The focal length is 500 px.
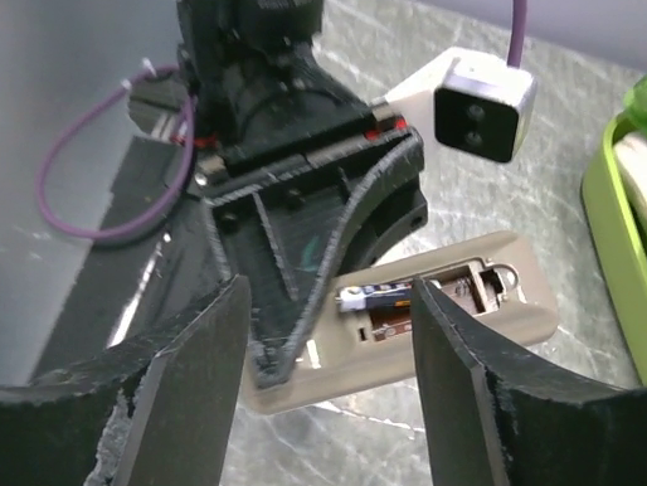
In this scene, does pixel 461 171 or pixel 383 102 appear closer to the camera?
pixel 383 102

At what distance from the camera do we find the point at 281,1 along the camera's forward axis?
0.234m

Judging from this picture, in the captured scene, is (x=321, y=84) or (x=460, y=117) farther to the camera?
(x=321, y=84)

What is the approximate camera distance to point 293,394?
196mm

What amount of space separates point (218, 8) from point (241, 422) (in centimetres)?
31.3

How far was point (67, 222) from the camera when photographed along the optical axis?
1.485ft

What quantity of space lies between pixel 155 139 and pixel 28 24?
0.198 meters

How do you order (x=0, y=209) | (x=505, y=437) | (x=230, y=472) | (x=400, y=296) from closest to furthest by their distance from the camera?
(x=505, y=437) → (x=400, y=296) → (x=230, y=472) → (x=0, y=209)

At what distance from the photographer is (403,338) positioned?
0.193 m

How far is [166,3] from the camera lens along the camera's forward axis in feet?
1.854

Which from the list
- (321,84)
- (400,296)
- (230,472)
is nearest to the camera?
(400,296)

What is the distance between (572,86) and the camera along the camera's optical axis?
0.607 meters

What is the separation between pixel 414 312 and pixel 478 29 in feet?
1.961

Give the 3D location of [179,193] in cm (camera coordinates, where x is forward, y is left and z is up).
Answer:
(46.9, 13.4, 4.7)

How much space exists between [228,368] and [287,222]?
0.317 feet

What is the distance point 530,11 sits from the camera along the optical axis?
2.080 feet

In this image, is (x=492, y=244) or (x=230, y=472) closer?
(x=492, y=244)

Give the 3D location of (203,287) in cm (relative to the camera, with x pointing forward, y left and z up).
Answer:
(44.7, 10.6, -4.0)

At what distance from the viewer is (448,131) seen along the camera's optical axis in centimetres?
23.7

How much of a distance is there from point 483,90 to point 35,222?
40.7 centimetres

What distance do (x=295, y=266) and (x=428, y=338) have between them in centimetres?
9.8

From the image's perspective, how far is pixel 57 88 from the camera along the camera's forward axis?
503 millimetres

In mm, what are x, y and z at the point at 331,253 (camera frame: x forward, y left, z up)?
(205, -4, -4)
